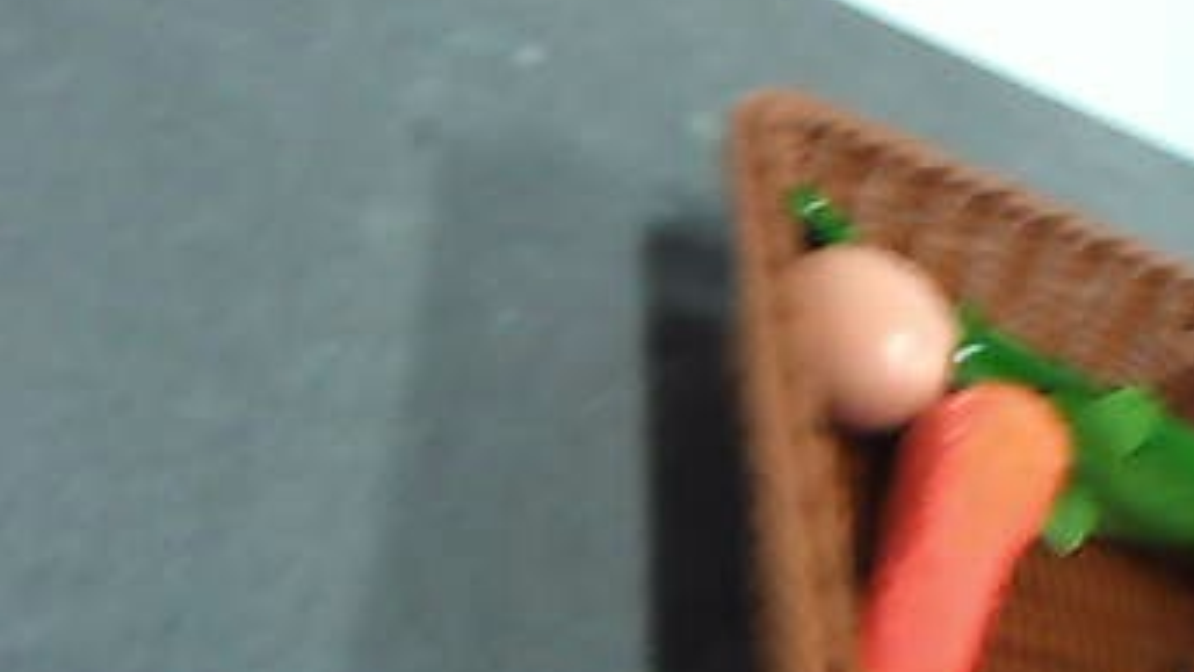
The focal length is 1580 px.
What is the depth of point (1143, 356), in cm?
51.4
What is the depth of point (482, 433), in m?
0.368
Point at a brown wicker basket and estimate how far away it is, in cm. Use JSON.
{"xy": [812, 485], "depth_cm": 30.0}
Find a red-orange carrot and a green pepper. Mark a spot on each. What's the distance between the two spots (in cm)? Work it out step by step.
Red-orange carrot: at (945, 583), depth ≈ 33.4 cm
Green pepper: at (1157, 478), depth ≈ 41.8 cm
Gap across the image ≈ 6.7 cm
Depth gap = 41.8 - 33.4 = 8.4 cm
Straight-line distance = √(gap across the image² + depth gap²) = √(6.7² + 8.4²) = 10.7 cm
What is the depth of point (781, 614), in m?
0.273
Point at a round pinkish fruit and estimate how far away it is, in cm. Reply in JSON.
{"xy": [875, 336], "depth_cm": 39.9}
